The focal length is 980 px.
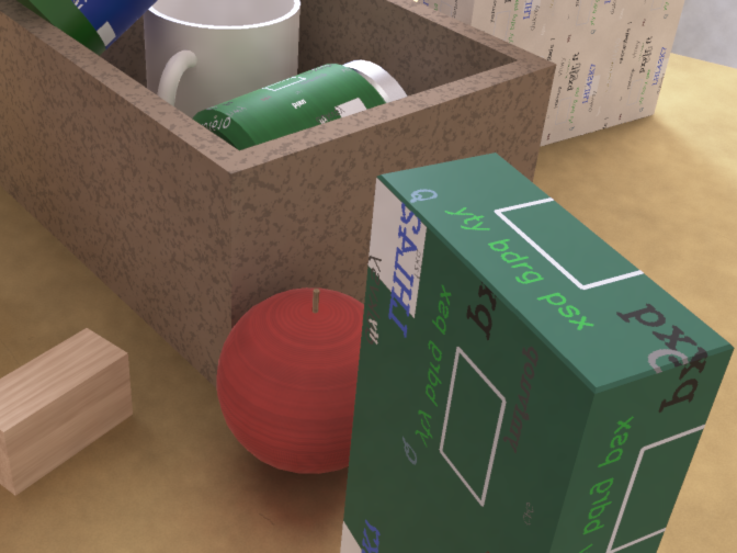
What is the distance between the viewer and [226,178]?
1.263 ft

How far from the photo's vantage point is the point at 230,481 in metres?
0.41

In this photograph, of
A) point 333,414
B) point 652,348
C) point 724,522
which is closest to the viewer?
point 652,348

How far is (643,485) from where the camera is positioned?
0.762ft

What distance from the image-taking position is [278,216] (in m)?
0.41

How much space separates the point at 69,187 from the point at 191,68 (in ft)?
0.33

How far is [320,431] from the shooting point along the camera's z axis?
37.8 cm

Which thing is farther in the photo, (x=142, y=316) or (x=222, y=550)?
(x=142, y=316)

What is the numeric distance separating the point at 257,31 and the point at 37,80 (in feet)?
0.40

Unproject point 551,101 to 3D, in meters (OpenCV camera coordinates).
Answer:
(0.123, -0.118, 0.665)

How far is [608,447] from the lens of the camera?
0.704ft

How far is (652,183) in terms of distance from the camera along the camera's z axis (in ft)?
2.15

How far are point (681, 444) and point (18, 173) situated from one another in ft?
1.43

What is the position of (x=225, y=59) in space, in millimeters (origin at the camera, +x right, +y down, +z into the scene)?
(-80, -121, 548)

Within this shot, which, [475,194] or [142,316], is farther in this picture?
[142,316]

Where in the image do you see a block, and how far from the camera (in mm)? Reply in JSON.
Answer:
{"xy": [48, 409], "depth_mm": 391}

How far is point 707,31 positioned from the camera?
2033 millimetres

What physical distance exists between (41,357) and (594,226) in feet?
1.12
